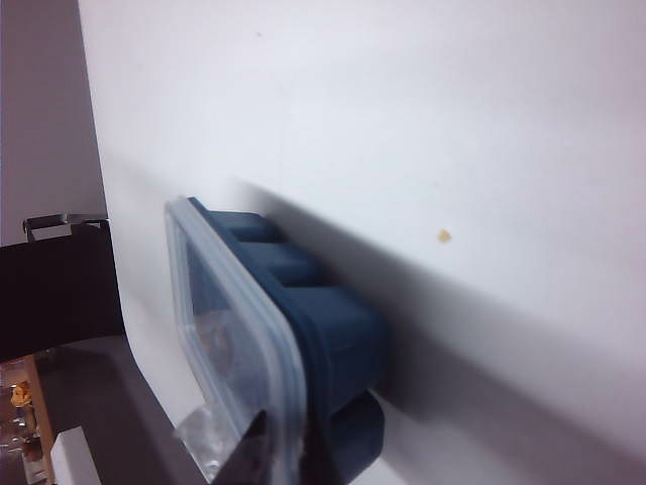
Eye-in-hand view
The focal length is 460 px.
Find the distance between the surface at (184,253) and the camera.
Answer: 17.2cm
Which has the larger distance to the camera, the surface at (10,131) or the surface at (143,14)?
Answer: the surface at (10,131)
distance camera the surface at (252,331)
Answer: 11.3cm
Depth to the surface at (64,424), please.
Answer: 192.8cm
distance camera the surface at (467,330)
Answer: 11.7cm
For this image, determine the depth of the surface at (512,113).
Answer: 9.8cm
